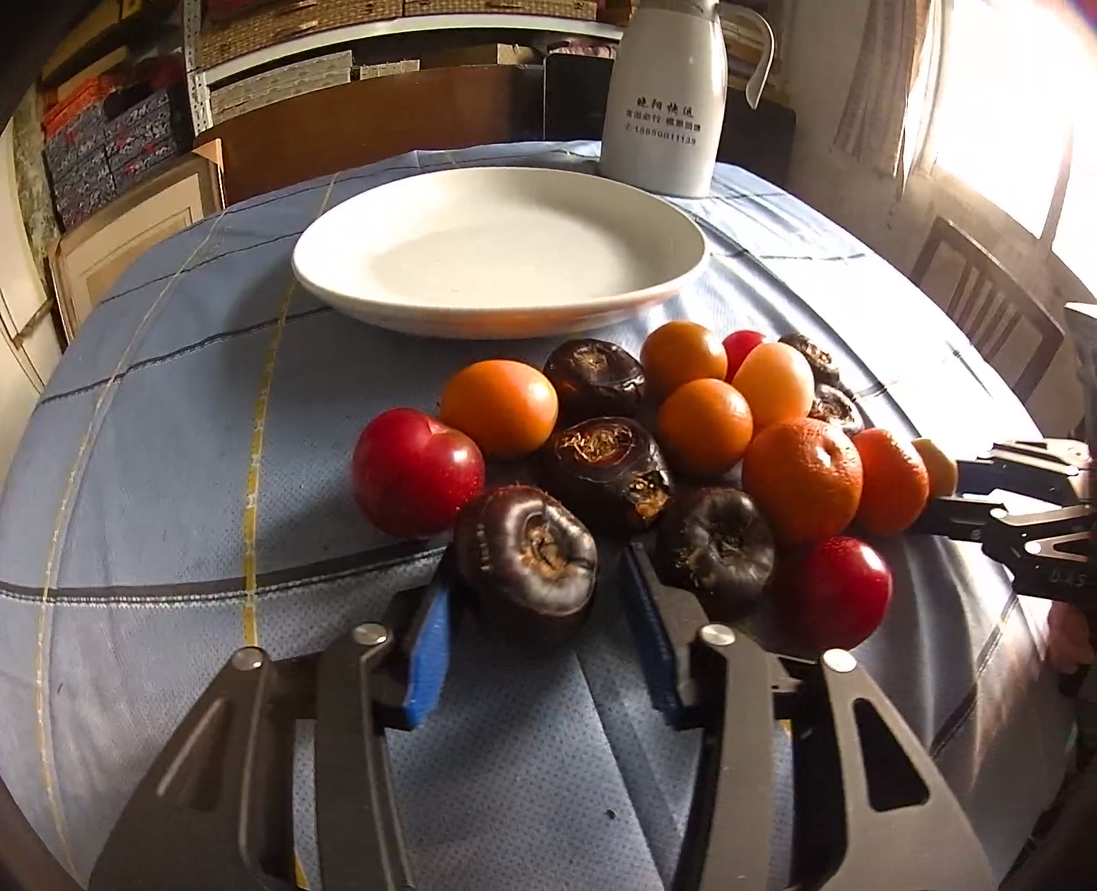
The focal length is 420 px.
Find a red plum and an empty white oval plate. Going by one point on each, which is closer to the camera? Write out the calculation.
Red plum: at (415, 470), depth ≈ 11.1 cm
Empty white oval plate: at (500, 249), depth ≈ 25.8 cm
Comparison: 11.1 < 25.8
Closer: red plum
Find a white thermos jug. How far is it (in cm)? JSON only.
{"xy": [668, 103], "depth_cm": 31.5}
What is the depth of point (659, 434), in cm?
14.8
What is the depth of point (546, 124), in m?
0.88
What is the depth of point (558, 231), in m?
0.28
